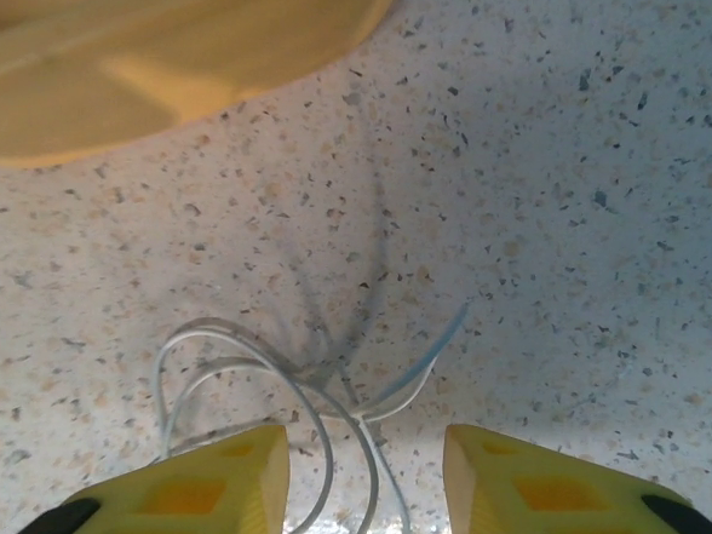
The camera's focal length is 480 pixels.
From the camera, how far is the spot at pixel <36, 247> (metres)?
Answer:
approximately 0.134 metres
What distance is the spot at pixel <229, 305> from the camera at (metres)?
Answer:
approximately 0.130 metres
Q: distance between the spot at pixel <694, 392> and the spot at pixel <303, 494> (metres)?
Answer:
approximately 0.107 metres
